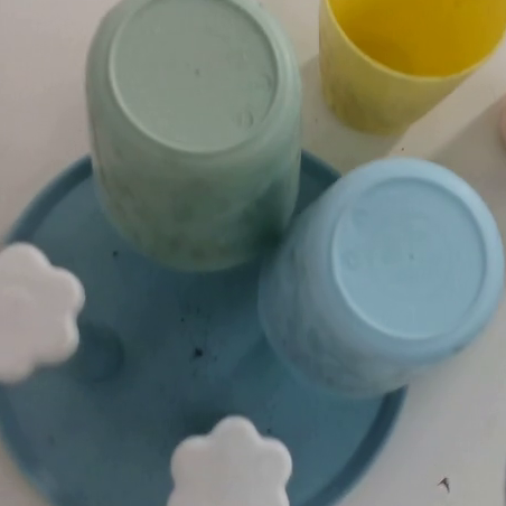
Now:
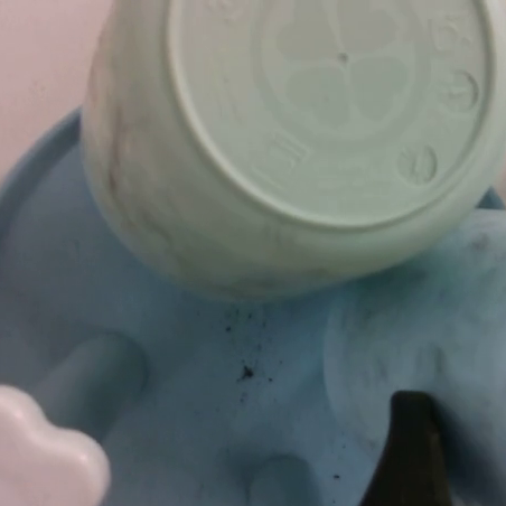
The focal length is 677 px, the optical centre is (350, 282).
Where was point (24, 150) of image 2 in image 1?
[27, 205]
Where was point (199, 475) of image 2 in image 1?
[164, 432]
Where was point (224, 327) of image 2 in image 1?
[177, 321]
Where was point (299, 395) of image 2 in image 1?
[238, 369]
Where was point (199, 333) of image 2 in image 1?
[159, 326]
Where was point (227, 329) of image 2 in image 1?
[180, 322]
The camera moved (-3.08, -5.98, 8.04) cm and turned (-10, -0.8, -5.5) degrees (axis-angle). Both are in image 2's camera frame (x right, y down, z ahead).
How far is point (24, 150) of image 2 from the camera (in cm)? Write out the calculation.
Same point in image 1: (27, 205)
Lens distortion: small
Without the rotation = (27, 205) rotated by (10, 0.8, 5.5) degrees = (41, 51)
Parallax in y = 51 - 150 = -99 px
Pixels from centre = 51 - 282 = -231 px
Depth = (focal length * move down - pixels from centre * move ahead) / parallax = (677 * (-5.98) - (-231) * 8.04) / (-99) = (-4048.46 - (-1857.24)) / (-99) = -2191.22 / (-99) = 22.1 cm
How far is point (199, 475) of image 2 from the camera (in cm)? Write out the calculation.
Same point in image 1: (164, 432)
Lens distortion: small
Without the rotation = (164, 432) rotated by (10, 0.8, 5.5) degrees = (170, 294)
Parallax in y = 294 - 475 = -181 px
Pixels from centre = 294 - 282 = 12 px
Depth = (focal length * move down - pixels from centre * move ahead) / parallax = (677 * (-5.98) - 12 * 8.04) / (-181) = (-4048.46 - 96.48) / (-181) = -4144.94 / (-181) = 22.9 cm
